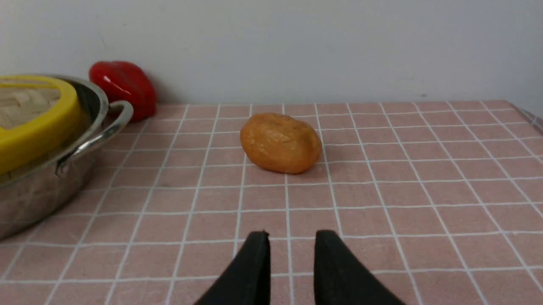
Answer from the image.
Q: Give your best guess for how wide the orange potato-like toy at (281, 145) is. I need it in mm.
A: around 63 mm
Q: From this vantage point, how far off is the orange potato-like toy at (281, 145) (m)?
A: around 0.406 m
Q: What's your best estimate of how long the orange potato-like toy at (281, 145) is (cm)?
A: around 9.3 cm
